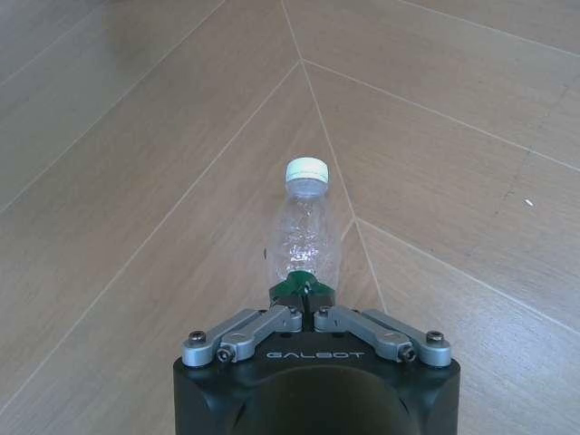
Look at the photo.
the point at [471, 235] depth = 29cm
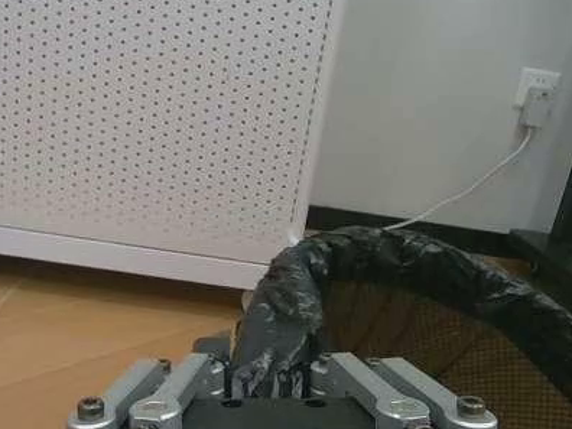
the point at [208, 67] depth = 74cm
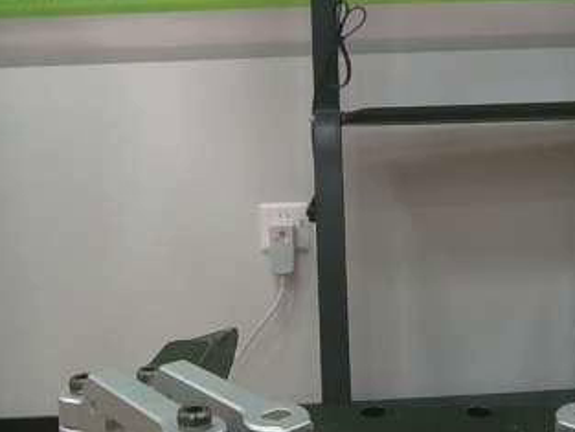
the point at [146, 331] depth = 135cm
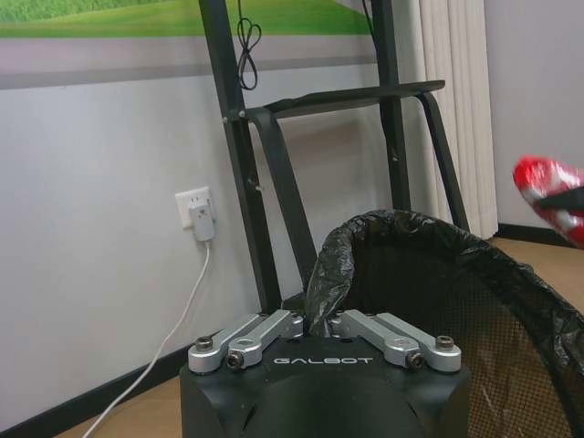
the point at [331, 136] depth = 108cm
